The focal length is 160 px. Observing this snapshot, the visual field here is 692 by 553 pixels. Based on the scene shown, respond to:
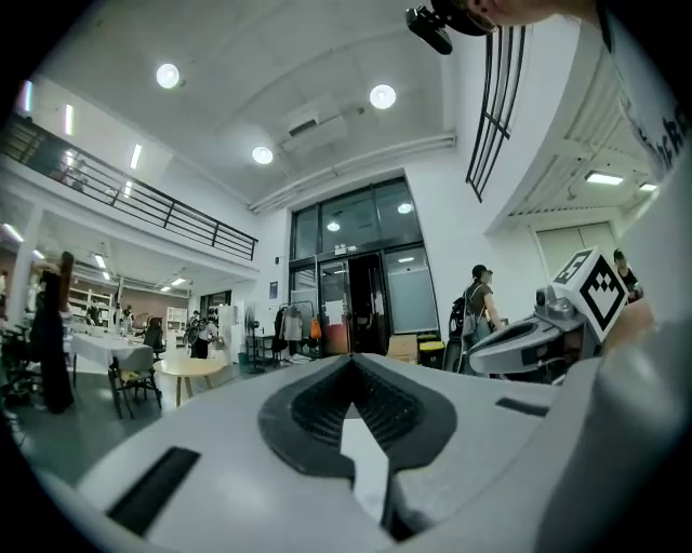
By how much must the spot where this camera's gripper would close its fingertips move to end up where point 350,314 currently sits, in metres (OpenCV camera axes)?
(0.046, 0.963, 3.824)

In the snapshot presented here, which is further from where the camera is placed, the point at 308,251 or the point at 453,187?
the point at 308,251

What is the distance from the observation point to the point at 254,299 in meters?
4.57

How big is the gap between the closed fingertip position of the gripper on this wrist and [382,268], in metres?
3.96

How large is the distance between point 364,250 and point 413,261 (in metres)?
1.26

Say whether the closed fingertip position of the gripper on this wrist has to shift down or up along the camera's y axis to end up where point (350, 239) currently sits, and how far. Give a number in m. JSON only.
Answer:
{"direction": "up", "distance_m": 0.999}

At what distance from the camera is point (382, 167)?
420.6 cm

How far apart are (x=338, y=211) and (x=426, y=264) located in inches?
117.23

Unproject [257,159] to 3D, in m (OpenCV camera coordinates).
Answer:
(-2.495, -3.148, 3.631)

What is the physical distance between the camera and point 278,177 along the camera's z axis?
474.0cm

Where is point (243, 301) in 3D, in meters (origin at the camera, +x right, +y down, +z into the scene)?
(-3.168, 0.864, 4.430)

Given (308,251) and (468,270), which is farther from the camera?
(308,251)

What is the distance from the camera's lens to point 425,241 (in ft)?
11.53

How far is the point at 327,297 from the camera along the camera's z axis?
4.30m

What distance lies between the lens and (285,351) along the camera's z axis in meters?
3.98

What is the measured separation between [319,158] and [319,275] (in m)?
3.60

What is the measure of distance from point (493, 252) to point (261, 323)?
6146 millimetres

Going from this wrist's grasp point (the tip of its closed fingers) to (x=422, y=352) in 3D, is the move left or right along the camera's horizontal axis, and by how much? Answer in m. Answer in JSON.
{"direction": "right", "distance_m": 1.297}

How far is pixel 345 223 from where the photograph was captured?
4653mm

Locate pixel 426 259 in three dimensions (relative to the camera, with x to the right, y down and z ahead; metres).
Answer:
(1.851, -0.326, 3.678)

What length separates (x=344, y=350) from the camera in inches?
146.32

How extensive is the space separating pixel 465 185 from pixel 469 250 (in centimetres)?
179.6

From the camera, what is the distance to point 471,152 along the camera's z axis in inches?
107.10

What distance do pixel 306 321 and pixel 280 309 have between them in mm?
794
